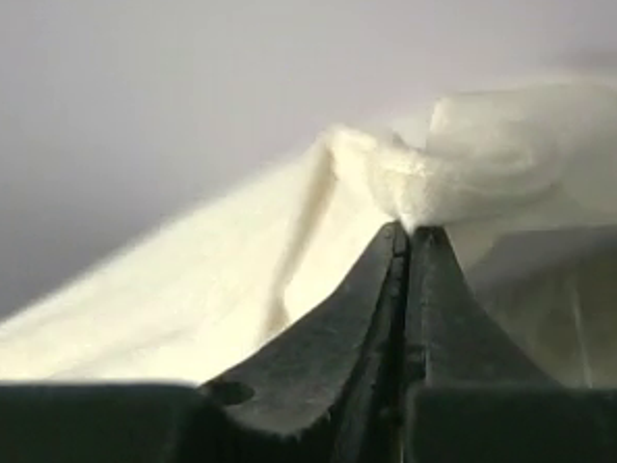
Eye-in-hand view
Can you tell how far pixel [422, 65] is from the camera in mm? 502 millimetres
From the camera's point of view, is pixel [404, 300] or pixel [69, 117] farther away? pixel [69, 117]
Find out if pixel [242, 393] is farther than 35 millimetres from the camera yes
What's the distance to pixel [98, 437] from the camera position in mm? 35 millimetres
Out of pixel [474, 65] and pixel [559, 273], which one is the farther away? pixel [559, 273]
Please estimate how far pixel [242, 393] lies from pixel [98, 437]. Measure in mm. 44 millimetres
